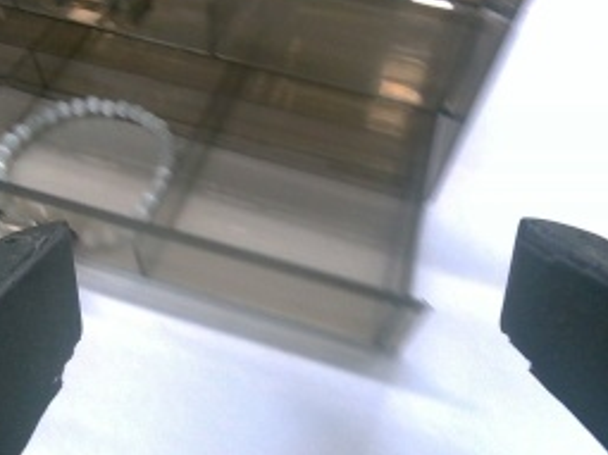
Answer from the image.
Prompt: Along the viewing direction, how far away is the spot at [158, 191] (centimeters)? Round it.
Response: 17 cm.

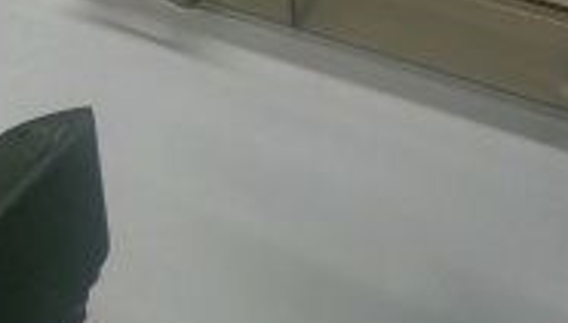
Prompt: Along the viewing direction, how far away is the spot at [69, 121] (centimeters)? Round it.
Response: 9 cm.

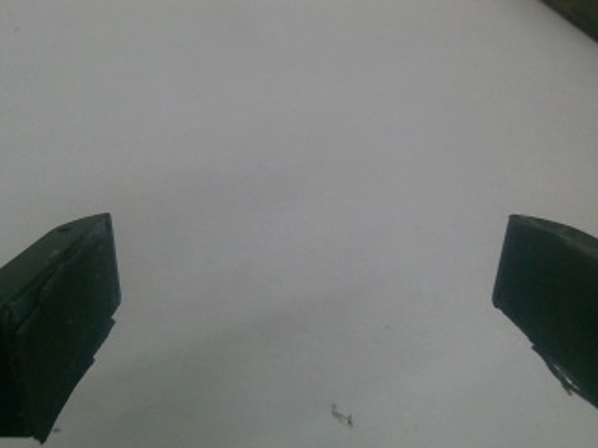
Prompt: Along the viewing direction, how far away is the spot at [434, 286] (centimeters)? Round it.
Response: 17 cm.

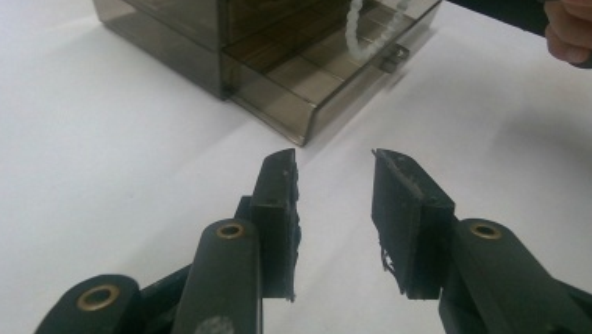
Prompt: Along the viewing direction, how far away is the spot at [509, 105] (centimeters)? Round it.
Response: 27 cm.

